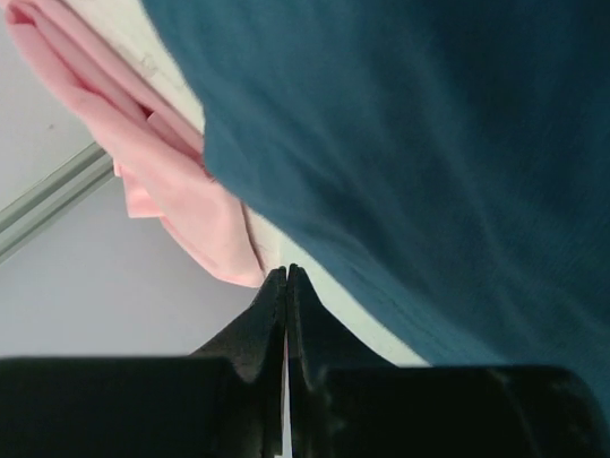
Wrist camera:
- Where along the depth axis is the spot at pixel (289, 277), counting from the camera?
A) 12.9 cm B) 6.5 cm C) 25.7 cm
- A)
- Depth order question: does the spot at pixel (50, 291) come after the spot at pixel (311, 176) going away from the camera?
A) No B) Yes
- B)
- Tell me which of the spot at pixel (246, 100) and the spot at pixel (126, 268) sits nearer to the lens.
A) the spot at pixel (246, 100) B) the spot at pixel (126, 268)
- A)
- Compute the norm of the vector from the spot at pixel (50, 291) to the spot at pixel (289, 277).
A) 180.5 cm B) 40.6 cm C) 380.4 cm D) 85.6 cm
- B)
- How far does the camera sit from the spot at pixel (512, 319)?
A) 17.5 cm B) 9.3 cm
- B)
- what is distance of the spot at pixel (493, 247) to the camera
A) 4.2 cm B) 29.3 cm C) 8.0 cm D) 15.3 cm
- C)
